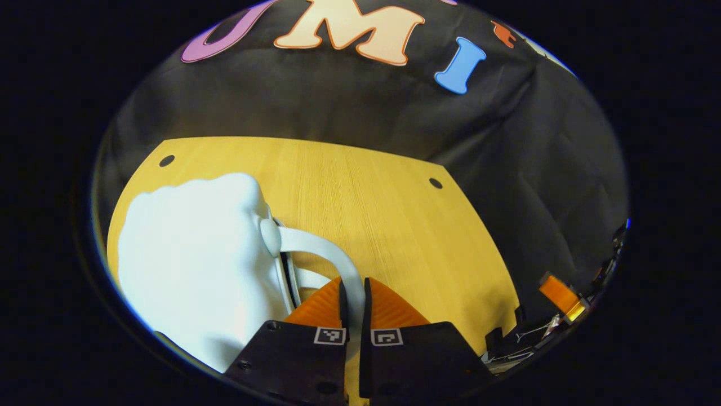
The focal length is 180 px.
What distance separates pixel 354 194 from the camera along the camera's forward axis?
39.0 cm

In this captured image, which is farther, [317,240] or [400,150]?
[400,150]

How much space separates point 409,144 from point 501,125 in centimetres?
45.0

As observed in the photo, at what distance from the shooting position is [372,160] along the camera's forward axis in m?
0.517

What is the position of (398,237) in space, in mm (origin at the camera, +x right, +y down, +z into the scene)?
(76, 72, 346)

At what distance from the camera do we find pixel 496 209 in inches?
29.17

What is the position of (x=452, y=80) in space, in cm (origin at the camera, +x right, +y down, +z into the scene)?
(27.9, -43.0, 36.4)

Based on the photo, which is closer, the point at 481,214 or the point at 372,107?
the point at 372,107

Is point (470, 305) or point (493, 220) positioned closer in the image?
point (470, 305)

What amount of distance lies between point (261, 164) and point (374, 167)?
11.70 inches

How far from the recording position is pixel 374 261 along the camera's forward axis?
0.292 m

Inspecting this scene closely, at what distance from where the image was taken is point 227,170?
1.025ft

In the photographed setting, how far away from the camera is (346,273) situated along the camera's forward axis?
137mm

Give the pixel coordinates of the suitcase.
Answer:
[191, 265]

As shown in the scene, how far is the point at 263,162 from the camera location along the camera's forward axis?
1.197 feet

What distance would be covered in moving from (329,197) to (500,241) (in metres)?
0.937

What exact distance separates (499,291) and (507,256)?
52.7cm

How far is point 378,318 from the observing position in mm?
85
